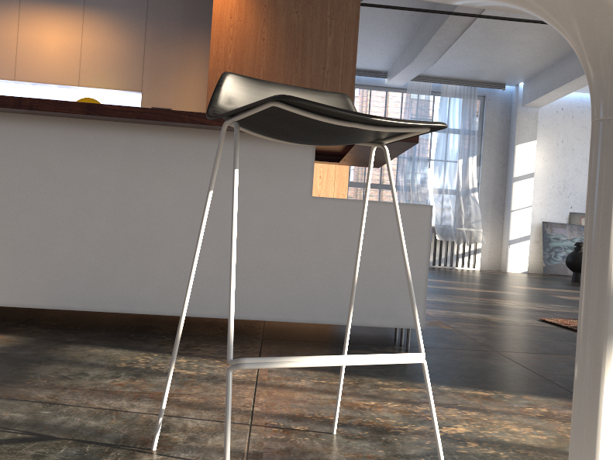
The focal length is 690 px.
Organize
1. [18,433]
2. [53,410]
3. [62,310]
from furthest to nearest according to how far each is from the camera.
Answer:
1. [62,310]
2. [53,410]
3. [18,433]

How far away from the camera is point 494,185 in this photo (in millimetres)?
14592

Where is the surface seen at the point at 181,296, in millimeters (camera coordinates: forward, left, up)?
(2965, 530, -285)

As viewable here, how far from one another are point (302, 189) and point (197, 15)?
10.4ft

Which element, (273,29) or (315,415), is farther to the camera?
(273,29)

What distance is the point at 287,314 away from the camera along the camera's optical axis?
117 inches

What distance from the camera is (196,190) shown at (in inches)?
117

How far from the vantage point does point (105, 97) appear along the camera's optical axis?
5.82m

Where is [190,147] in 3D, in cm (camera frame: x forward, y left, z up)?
(297, 49, 35)

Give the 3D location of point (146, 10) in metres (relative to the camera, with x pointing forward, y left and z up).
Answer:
(5.60, 1.27, 1.75)

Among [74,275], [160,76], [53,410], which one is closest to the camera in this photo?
[53,410]

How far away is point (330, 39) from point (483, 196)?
1018cm

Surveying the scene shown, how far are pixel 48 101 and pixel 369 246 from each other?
1443mm

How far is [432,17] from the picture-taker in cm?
1000

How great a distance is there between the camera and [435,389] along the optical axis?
228 cm

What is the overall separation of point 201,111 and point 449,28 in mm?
5099

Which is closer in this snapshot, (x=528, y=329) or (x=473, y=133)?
(x=528, y=329)

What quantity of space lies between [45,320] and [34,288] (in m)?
0.45

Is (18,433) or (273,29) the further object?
(273,29)

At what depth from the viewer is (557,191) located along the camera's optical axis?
14654 millimetres

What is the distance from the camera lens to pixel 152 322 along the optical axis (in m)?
3.50

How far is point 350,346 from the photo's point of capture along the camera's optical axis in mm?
3097

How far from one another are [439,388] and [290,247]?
0.97 metres
